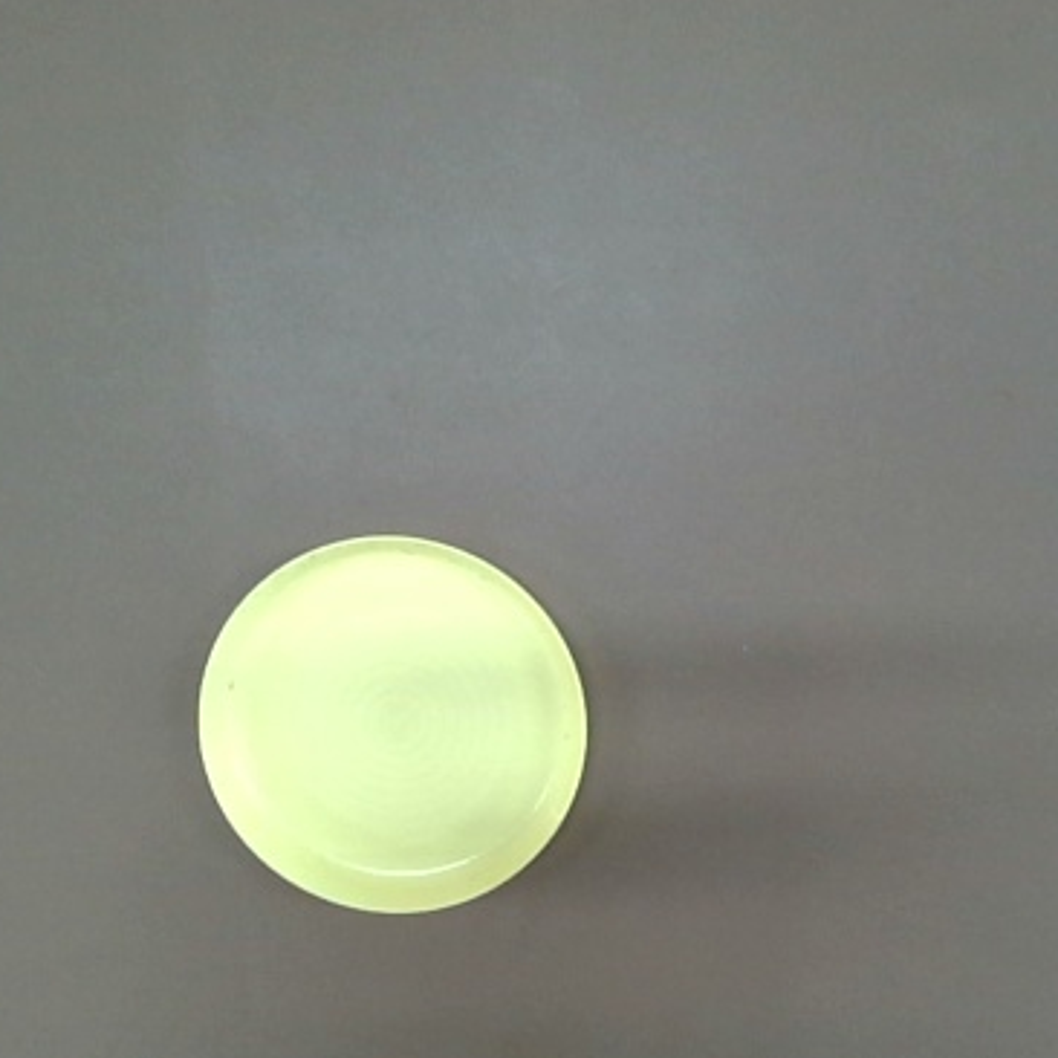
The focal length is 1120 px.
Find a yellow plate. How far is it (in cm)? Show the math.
Pixel: (394, 692)
Edges: (221, 639), (565, 811)
Apparent span = sqrt((565 - 221)**2 + (811 - 639)**2) = 385 px
Real span ~ 18.3 cm
Depth = focal length * real span / apparent span = 1120 * 18.3 / 385 = 53.2 cm
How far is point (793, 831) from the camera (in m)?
0.56
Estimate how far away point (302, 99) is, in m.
0.50
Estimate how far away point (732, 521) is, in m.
0.53
